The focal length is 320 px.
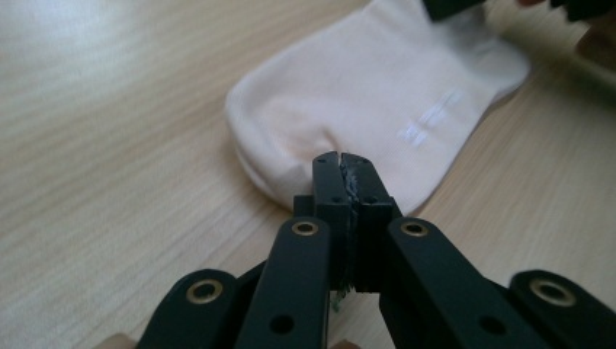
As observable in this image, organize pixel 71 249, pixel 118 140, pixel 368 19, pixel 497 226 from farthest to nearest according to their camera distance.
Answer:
pixel 368 19, pixel 497 226, pixel 118 140, pixel 71 249

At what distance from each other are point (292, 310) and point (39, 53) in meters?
0.144

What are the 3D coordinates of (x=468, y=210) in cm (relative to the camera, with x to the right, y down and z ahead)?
(6.9, 1.5, 13.6)

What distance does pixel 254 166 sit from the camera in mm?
102

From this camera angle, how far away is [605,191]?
16.4 centimetres

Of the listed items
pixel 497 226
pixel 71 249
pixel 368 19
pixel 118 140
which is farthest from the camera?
pixel 368 19

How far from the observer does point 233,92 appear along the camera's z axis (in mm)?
107

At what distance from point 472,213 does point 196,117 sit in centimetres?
12.3

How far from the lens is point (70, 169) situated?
10.4 cm

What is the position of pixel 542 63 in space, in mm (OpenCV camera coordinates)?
(161, -76, 214)

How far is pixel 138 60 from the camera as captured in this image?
13.3 centimetres

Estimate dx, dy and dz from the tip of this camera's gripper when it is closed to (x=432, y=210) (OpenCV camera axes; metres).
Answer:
(0.041, 0.007, 0.014)

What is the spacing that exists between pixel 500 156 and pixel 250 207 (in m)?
0.127

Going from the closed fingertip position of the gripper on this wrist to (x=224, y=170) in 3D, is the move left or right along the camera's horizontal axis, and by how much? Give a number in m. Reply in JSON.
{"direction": "left", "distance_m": 0.041}

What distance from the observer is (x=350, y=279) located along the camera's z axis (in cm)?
8.1

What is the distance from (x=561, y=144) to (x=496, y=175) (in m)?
0.059

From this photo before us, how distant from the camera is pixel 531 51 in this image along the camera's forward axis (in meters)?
0.219

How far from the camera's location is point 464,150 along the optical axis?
0.504 feet

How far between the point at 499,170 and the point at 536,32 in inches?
6.11

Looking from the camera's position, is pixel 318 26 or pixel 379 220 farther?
pixel 318 26

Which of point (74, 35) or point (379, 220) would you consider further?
point (74, 35)

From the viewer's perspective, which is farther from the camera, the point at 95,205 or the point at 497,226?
the point at 497,226

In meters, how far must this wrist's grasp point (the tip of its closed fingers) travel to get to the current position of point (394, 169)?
0.027

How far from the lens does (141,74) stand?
0.130 metres

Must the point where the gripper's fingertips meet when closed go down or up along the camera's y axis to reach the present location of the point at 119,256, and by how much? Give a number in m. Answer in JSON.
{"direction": "down", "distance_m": 0.017}

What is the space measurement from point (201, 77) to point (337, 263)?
102mm

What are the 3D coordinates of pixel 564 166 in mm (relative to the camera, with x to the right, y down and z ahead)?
(136, -4, 166)
